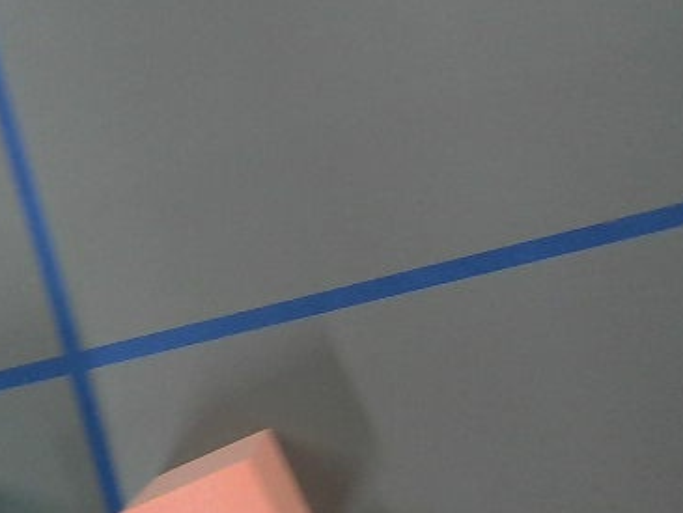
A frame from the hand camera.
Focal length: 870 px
If I drew a straight line from point (x=426, y=469) to point (x=122, y=312), how long would it be? (Unit: centimeters)
16.4cm.

Less than 23cm between the lens and point (x=523, y=321)? (yes/no)
No.

If I'm looking through this camera, how far away is point (x=122, y=312)? (Unit: centimeters)
42.3cm.

Find the distance between point (x=159, y=137) and the camera. (Unit: centimeters)
41.9cm.

How far is it from point (x=523, y=321) over to point (x=642, y=297)? (Unit: centimeters)
5.4cm.

